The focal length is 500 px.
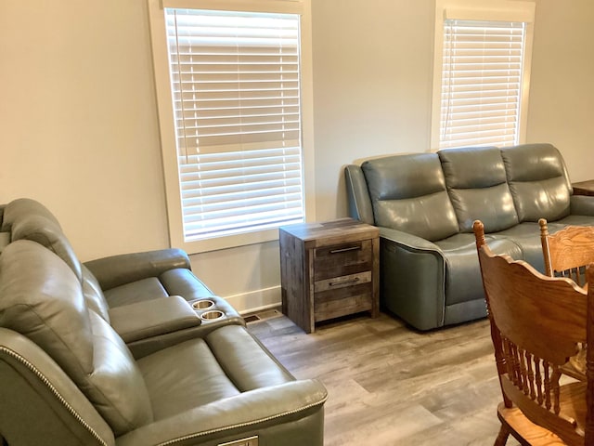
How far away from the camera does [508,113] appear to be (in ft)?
14.1

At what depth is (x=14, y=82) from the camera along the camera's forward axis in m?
2.66

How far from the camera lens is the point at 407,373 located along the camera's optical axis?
8.91ft

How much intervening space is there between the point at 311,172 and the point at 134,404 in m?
2.38

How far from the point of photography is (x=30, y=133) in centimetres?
274

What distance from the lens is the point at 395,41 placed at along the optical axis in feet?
12.0

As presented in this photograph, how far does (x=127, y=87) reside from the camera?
2.93 metres

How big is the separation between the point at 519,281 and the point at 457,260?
182cm

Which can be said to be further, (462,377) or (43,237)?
(462,377)

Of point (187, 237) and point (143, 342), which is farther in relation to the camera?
point (187, 237)

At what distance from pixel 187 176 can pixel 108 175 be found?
478mm

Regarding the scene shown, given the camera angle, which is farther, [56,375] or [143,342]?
[143,342]

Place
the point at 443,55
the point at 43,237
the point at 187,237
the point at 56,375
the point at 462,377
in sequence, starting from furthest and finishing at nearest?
the point at 443,55, the point at 187,237, the point at 462,377, the point at 43,237, the point at 56,375

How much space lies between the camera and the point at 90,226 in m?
2.98

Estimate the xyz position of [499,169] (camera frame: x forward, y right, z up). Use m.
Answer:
(3.88, 1.56, 0.41)

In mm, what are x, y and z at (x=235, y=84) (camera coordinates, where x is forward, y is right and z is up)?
(3205, -392, 882)

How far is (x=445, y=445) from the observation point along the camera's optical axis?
84.8 inches

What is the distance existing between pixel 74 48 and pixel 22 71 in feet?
0.96

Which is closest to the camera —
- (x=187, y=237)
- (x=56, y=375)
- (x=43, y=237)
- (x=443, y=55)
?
(x=56, y=375)

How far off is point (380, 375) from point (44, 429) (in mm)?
1862

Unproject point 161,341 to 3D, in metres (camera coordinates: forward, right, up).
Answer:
(2.12, -0.57, -0.50)

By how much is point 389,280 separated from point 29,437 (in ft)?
8.11

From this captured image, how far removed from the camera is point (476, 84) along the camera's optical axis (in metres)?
4.10
